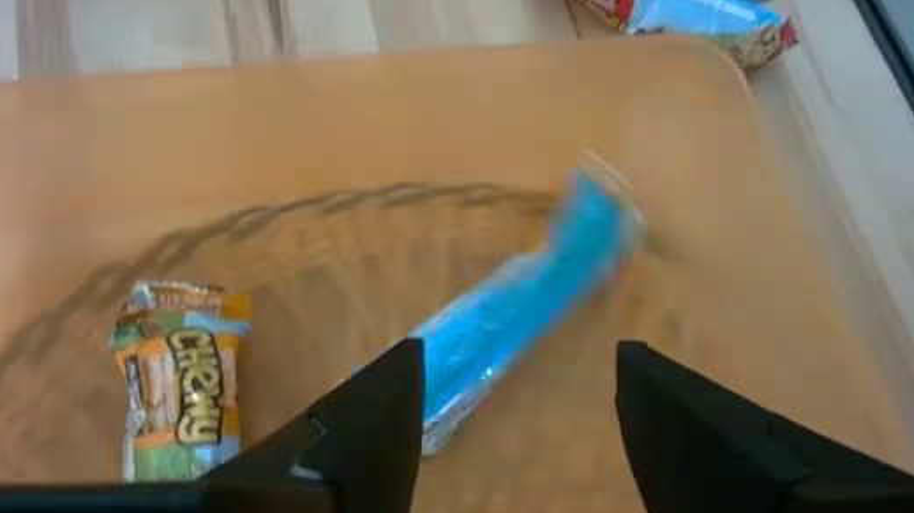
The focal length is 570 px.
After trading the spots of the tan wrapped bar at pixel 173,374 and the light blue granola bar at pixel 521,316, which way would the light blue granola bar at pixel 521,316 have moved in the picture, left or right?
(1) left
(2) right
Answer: 1
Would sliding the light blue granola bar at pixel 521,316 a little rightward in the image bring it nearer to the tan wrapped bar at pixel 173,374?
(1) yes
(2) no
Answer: 2
